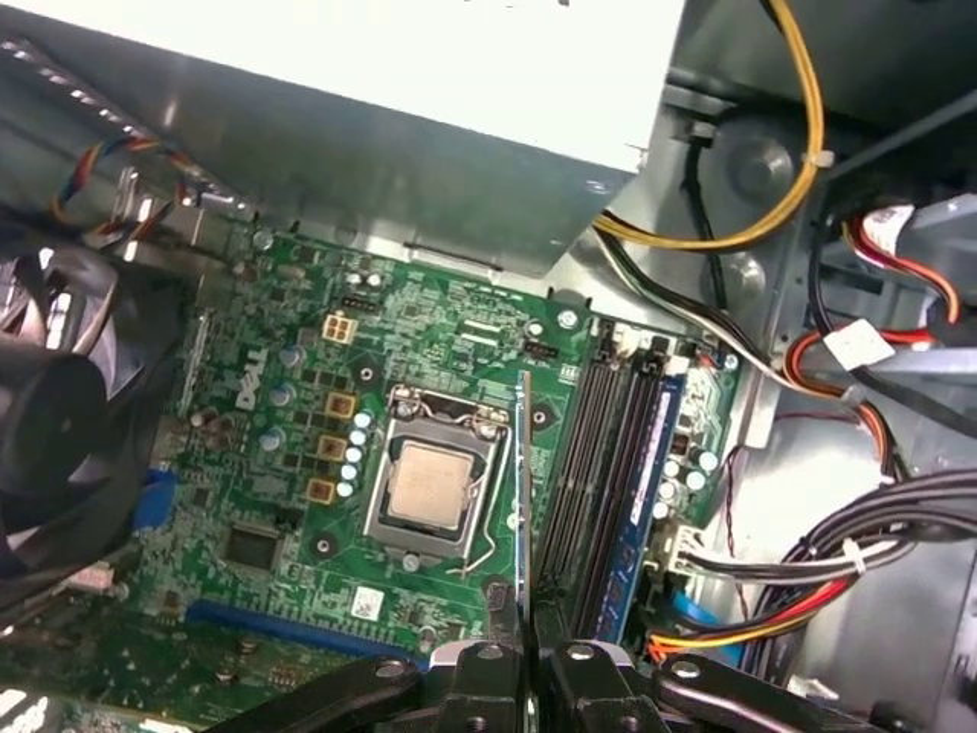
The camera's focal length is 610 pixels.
Operator: What is the maximum extent of the processor socket near [435, 474], in cm? No need to be exact. Write numbers in words.
Robot: Seven centimetres.
Operator: The processor socket near [435, 474] — how wide is it in reality, in cm? No need to be exact. Write numbers in words.
Robot: Five centimetres.
Operator: Tell me which of the black fan and the processor socket near [435, 474] is more distant from the lens.
Robot: The processor socket.
